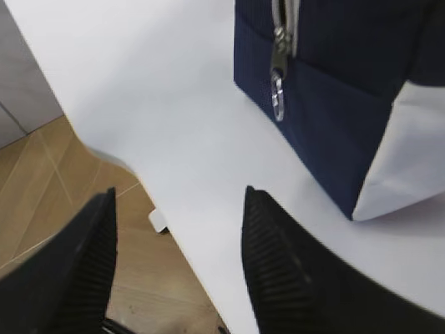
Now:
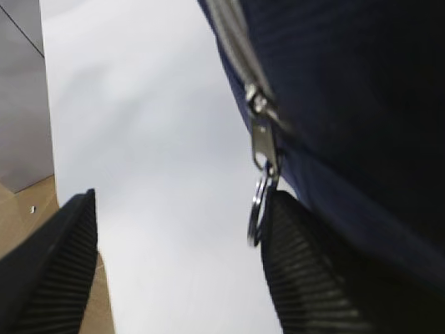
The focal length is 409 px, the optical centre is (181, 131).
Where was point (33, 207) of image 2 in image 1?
out of view
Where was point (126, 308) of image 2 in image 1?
[159, 197]
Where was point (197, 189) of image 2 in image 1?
[192, 121]
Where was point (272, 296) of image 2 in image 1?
on the gripper
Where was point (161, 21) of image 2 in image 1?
[130, 6]
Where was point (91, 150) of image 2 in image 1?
[96, 104]
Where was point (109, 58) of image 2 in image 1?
[89, 35]
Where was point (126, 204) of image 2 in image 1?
[139, 137]
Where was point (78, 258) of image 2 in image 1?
on the gripper
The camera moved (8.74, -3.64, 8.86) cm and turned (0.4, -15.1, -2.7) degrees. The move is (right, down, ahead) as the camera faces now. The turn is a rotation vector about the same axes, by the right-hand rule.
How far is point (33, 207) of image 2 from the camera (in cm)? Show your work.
Same point in image 1: out of view, so can't triangulate
Depth ~ 146.4 cm
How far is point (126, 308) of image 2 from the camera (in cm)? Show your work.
Same point in image 1: (159, 197)
Lens distortion: small
With the camera's turn undone = (159, 197) rotated by (-0.4, 15.1, 2.7) degrees = (265, 203)
Shift in x = 265 - 126 = 139 px
Pixels from centre = 265 - 181 = 84 px
Depth = (focal length * move right - pixels from centre * move ahead) / shift = (409 * 8.74 - 84 * 8.86) / 139 = (3574.66 - 744.24) / 139 = 2830.42 / 139 = 20.4 cm
